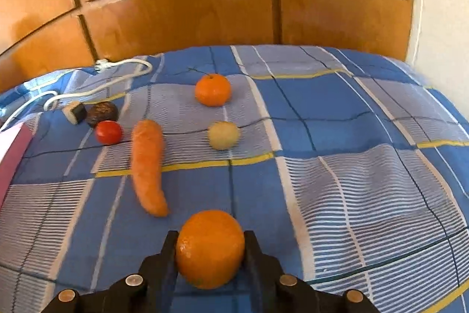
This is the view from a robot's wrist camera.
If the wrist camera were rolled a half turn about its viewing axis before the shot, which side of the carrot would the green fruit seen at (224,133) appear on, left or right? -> left
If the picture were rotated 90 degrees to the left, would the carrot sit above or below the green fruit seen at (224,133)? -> below
